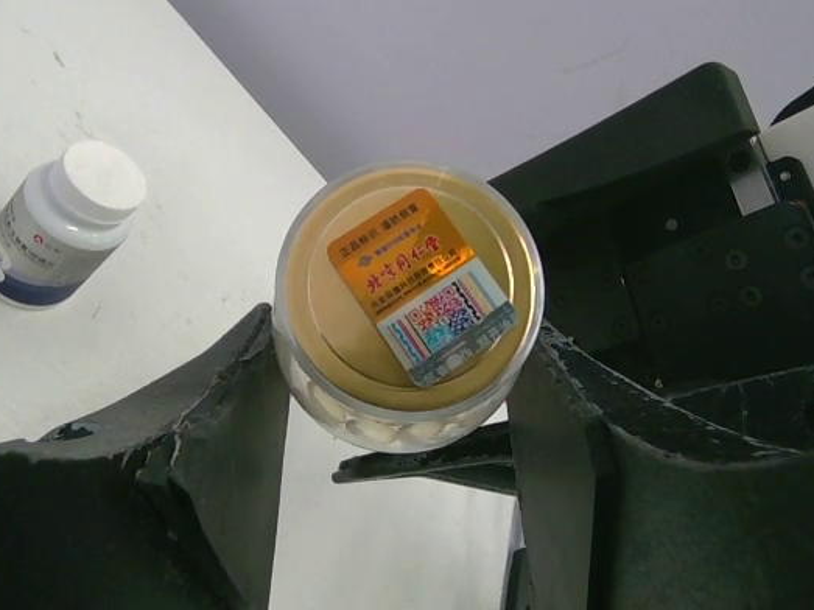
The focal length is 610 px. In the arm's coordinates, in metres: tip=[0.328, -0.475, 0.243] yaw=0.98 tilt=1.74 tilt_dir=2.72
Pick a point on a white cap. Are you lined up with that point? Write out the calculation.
White cap: at (103, 181)
Going straight down, the gripper lands at: (21, 589)
Gap right in the picture ≈ -0.070 m, after correcting for the viewing angle (in raw pixels, the point is right of the landing spot)
Gap up in the picture ≈ 0.124 m
Picture right, in the arm's axes = (cos(yaw), sin(yaw)) = (cos(0.98), sin(0.98)) = (0.557, 0.830)
Picture up, in the arm's axes = (-sin(yaw), cos(yaw)) = (-0.830, 0.557)
Move = gap right × picture right + gap up × picture up = -0.070 × (0.557, 0.830) + 0.124 × (-0.830, 0.557) = (-0.142, 0.011) m
Target = tip + move = (0.328, -0.475) + (-0.142, 0.011) = (0.186, -0.464) m
Length of the move = √((-0.142)² + 0.011²) = 0.142 m
Lined up (within 0.02 m)? 0.142 ≥ 0.02, so no
